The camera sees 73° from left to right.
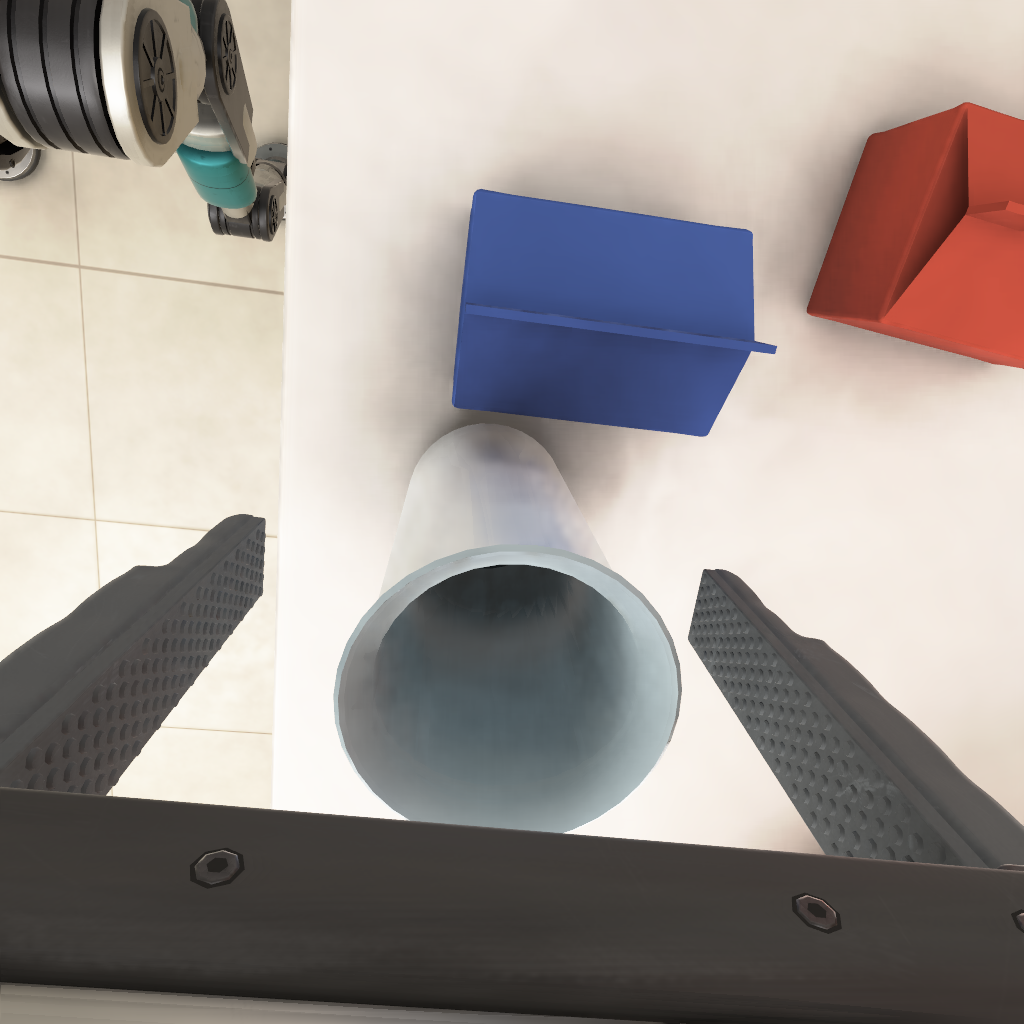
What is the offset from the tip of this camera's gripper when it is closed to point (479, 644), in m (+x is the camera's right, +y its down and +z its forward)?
(-0.002, 0.020, 0.003)

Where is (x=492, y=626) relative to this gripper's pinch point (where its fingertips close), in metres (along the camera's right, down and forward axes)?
(0.002, 0.016, 0.015)

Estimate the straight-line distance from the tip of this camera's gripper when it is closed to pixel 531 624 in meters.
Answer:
0.023

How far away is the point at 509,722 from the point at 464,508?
5.7cm

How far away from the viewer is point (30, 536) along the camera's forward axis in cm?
115.3

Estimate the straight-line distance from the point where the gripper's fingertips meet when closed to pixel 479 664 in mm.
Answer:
25

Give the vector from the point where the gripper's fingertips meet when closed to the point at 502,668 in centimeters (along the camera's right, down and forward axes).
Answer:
(0.5, 2.4, -0.9)

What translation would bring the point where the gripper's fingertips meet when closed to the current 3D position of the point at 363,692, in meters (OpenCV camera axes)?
(-0.021, 0.015, -0.071)

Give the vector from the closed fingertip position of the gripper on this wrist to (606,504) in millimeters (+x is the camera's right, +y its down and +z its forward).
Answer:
(45, -23, 61)

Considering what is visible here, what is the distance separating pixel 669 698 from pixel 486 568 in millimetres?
134

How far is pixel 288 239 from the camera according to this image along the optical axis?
9.05 inches

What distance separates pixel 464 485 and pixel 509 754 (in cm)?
6.7

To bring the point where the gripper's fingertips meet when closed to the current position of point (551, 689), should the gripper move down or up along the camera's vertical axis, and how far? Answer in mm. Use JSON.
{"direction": "down", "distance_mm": 26}

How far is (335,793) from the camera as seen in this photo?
11.92 inches

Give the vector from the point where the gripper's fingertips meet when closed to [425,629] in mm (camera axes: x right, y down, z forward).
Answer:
(-17, 14, -6)

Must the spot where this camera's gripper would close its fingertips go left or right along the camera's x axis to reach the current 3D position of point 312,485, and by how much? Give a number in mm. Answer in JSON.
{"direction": "left", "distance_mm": 66}

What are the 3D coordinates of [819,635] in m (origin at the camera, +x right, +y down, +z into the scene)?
(0.131, 0.052, 0.294)

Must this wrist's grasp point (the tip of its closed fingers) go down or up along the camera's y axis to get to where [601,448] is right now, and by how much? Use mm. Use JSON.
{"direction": "up", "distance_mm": 44}

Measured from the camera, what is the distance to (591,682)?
0.563 ft

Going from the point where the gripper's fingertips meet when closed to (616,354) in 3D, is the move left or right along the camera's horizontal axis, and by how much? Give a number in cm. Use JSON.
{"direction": "right", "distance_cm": 3.6}
